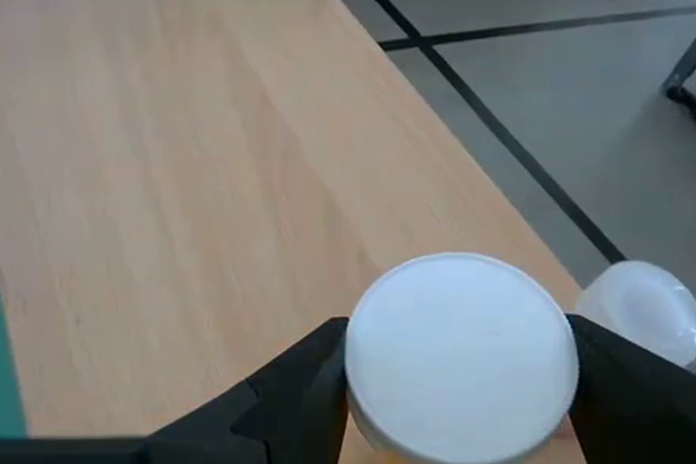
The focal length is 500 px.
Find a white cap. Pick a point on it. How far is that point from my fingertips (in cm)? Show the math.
Where the fingertips would meet: at (451, 336), depth ≈ 10.9 cm
White cap: at (459, 362), depth ≈ 9.2 cm
Ahead = object depth − fingertip depth = 9.2 − 10.9 = -1.7 cm
Right of the fingertips ≈ 0.0 cm
Down from the fingertips ≈ 0.2 cm
Total distance = √(ahead² + right² + down²) = √((-1.7)² + 0.0² + 0.2²) = 1.7 cm
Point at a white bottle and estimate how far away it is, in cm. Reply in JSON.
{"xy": [642, 317], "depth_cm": 12.8}
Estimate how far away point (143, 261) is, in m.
0.176
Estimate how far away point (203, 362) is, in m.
0.160
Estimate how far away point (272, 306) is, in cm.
17.7
